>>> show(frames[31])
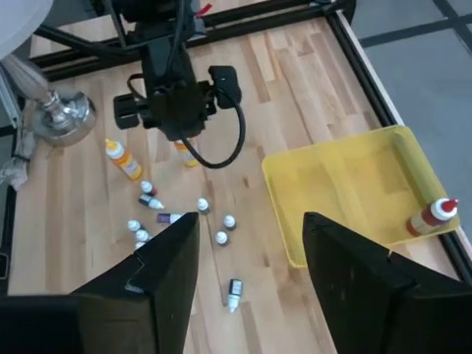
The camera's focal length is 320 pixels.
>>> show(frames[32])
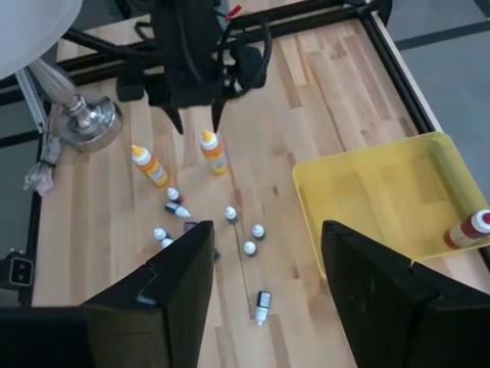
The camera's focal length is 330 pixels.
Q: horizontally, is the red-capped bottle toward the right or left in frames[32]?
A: right
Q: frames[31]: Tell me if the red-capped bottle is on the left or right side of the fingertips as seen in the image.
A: right
